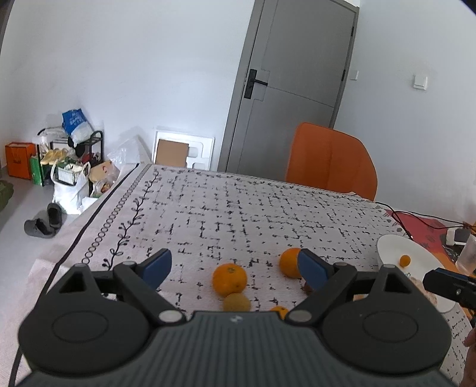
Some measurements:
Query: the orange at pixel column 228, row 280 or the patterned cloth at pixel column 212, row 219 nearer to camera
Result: In the comparison between the orange at pixel column 228, row 280 and the patterned cloth at pixel column 212, row 219, the closer to the camera is the orange.
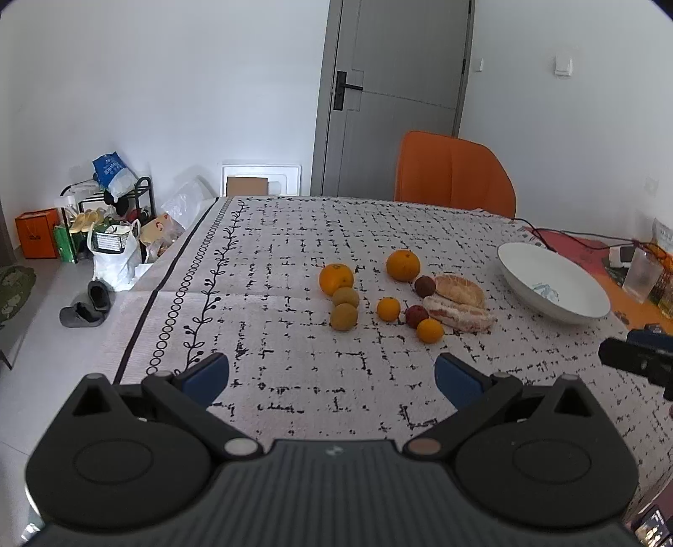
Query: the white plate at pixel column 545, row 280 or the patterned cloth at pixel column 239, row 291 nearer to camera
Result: In the comparison between the white plate at pixel column 545, row 280 and the patterned cloth at pixel column 239, row 291, the closer to the camera is the patterned cloth.
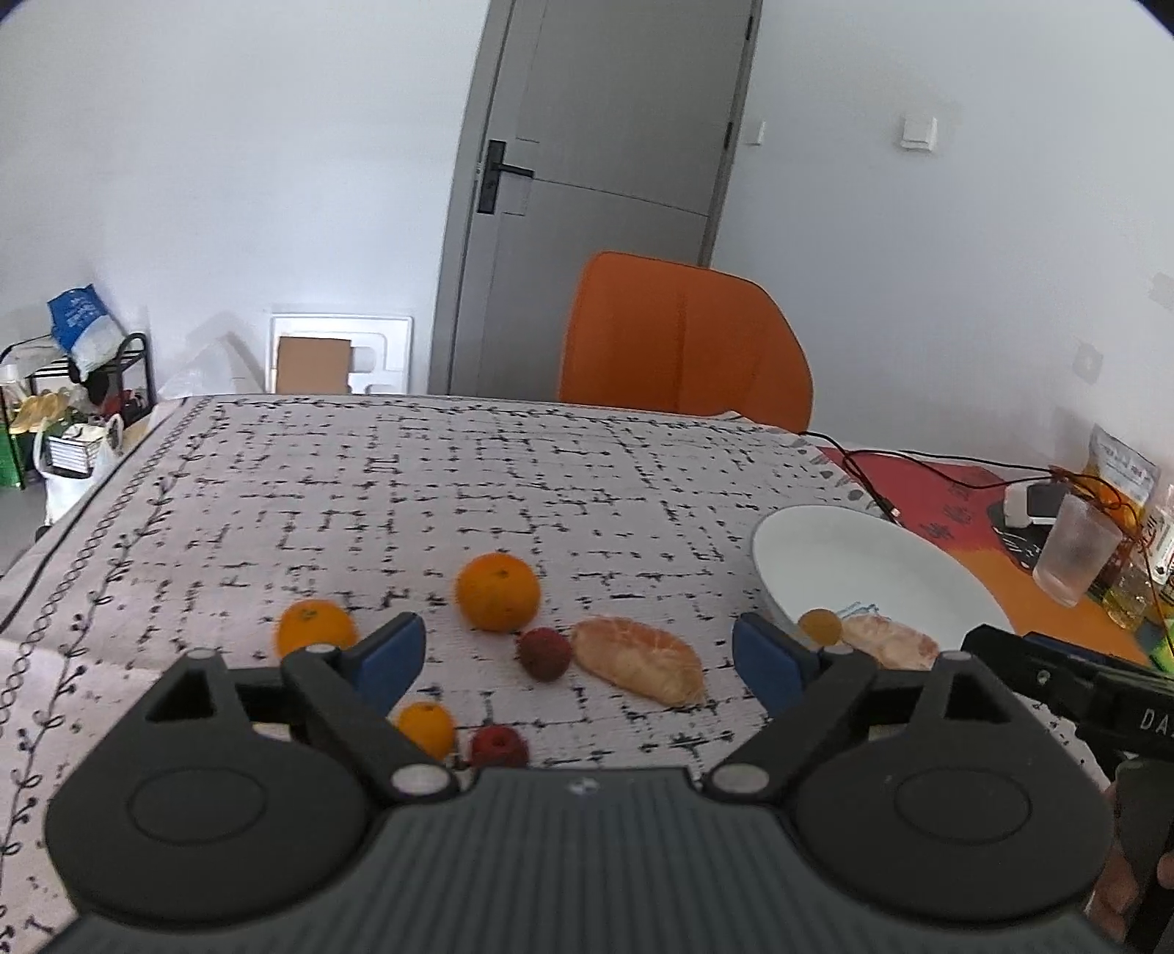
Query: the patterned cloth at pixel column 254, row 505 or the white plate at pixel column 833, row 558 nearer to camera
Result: In the comparison between the patterned cloth at pixel column 254, row 505 and the white plate at pixel column 833, row 558, the closer to the camera is the patterned cloth.
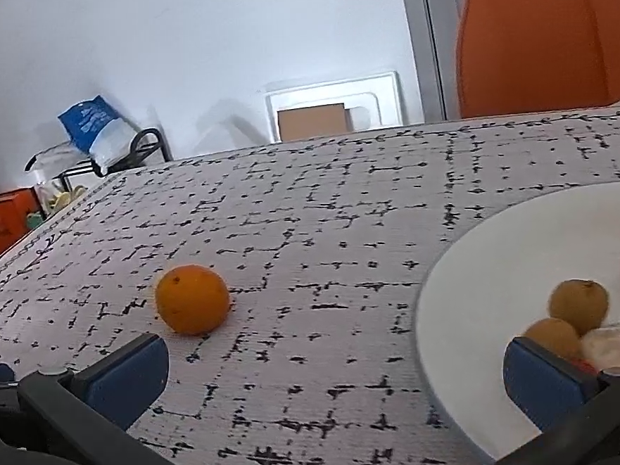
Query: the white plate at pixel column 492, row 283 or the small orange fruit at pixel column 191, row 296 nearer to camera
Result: In the comparison between the white plate at pixel column 492, row 283 and the small orange fruit at pixel column 191, row 296, the closer to the camera is the white plate.
